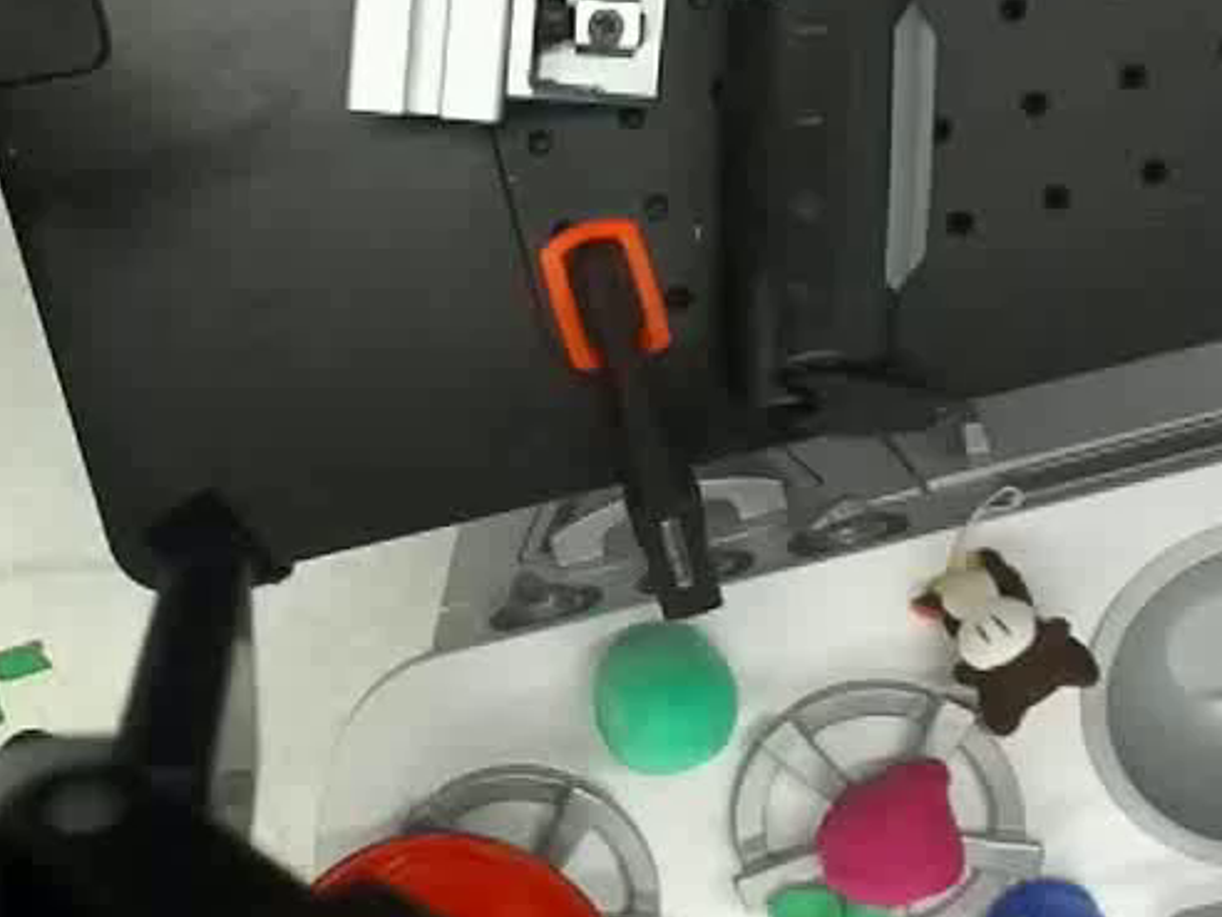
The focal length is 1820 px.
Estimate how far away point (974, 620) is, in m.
0.846
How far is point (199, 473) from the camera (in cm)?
54.9
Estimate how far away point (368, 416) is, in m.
0.542
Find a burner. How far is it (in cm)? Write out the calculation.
Location: (512, 803)
Edges: (454, 780), (659, 907)
Span in pixels = √((659 − 454)² + (907 − 780)²) = 241 px
Physical span ≈ 11.8 cm
Distance = focal length × physical span / span in pixels = 1820 × 11.8 / 241 = 89.1 cm
